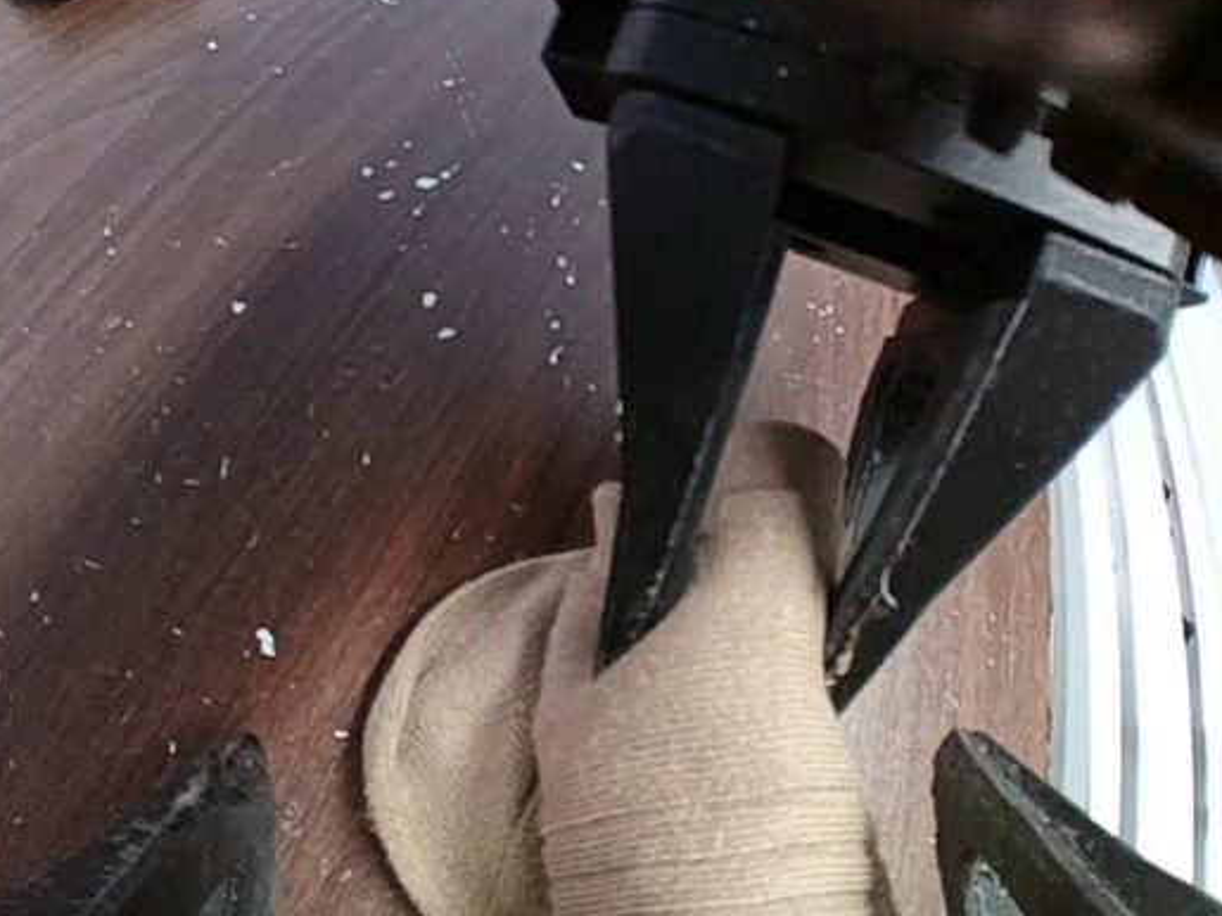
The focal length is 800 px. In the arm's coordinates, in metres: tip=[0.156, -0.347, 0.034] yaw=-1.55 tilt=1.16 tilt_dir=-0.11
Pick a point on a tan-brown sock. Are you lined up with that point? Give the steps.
Tan-brown sock: at (449, 772)
Spot straight below the gripper: (607, 778)
Error right in the picture ≈ -0.019 m
Error up in the picture ≈ 0.003 m
Picture right, in the arm's axes = (cos(yaw), sin(yaw)) = (cos(-1.55), sin(-1.55)) = (0.021, -1.000)
Picture up, in the arm's axes = (-sin(yaw), cos(yaw)) = (1.000, 0.021)
Move = error right × picture right + error up × picture up = -0.019 × (0.021, -1.000) + 0.003 × (1.000, 0.021) = (0.003, 0.019) m
Goal = tip + move = (0.156, -0.347) + (0.003, 0.019) = (0.159, -0.328) m
Distance to move = √(0.003² + 0.019²) = 0.019 m
Lined up (within 0.02 m)? 0.019 < 0.02, so yes
